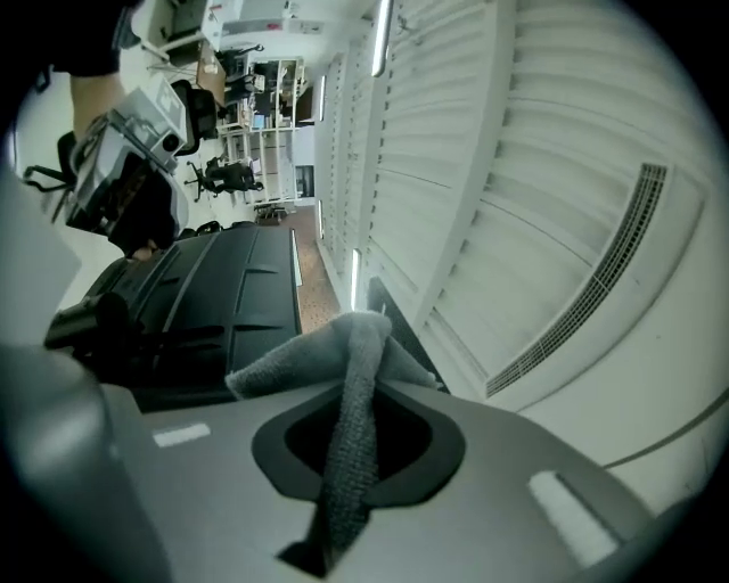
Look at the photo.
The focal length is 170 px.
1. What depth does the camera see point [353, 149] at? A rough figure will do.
That's 2.8 metres.
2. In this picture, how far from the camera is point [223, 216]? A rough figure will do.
Point [223, 216] sits about 3.1 metres away.
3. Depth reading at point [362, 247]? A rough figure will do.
Roughly 3.1 metres.
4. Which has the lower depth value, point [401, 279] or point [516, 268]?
It looks like point [516, 268] is nearer.
